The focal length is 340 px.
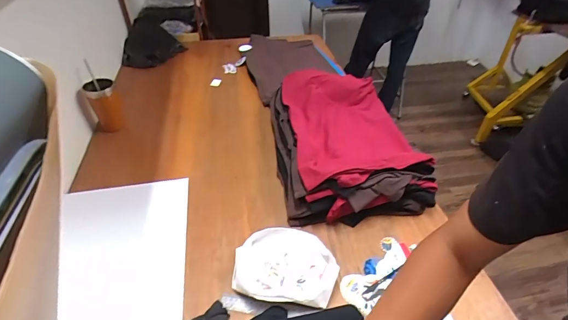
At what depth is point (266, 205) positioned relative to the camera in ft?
2.749

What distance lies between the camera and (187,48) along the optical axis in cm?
147.1

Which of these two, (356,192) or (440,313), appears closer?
(440,313)

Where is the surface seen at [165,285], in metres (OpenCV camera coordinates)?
(-0.302, 0.322, 0.901)

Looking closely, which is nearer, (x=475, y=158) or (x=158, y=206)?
(x=158, y=206)

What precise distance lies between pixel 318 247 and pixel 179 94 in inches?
32.00

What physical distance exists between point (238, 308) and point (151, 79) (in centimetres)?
106.7

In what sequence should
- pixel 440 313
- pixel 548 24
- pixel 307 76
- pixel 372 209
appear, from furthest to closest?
1. pixel 548 24
2. pixel 307 76
3. pixel 372 209
4. pixel 440 313

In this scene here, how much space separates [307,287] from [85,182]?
794 millimetres

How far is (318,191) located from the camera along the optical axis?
0.744m

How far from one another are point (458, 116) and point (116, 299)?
261.4cm

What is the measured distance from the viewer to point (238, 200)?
0.863m

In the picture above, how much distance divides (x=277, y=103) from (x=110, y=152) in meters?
0.530

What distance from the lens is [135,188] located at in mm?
872

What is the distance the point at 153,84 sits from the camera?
141.6cm

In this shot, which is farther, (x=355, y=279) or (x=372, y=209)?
(x=372, y=209)

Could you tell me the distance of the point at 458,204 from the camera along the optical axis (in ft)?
6.423

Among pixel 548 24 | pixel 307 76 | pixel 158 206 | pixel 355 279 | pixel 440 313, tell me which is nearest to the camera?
pixel 440 313

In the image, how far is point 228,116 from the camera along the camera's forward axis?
114.2cm

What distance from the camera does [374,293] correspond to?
0.668 metres

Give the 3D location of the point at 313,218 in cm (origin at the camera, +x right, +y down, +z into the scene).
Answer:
(6.8, 13.3, 78.0)

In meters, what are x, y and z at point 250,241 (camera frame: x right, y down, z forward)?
(-0.071, 0.177, 0.751)

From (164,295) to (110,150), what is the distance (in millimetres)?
467
